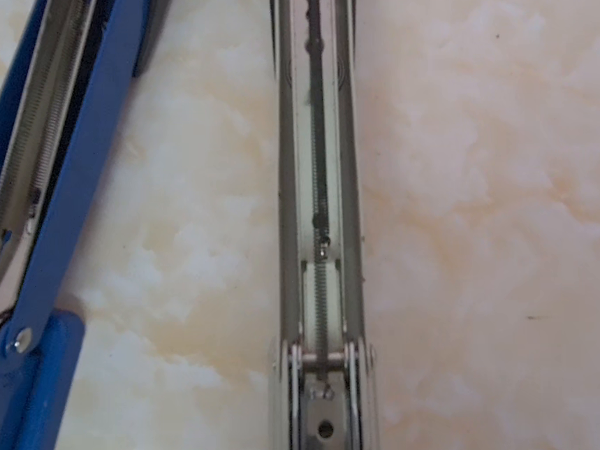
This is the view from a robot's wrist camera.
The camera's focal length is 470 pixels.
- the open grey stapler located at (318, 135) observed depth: 5.1in
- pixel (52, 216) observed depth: 5.1in
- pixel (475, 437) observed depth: 5.3in
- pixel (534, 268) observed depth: 5.6in
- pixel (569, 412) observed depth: 5.3in
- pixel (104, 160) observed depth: 5.7in
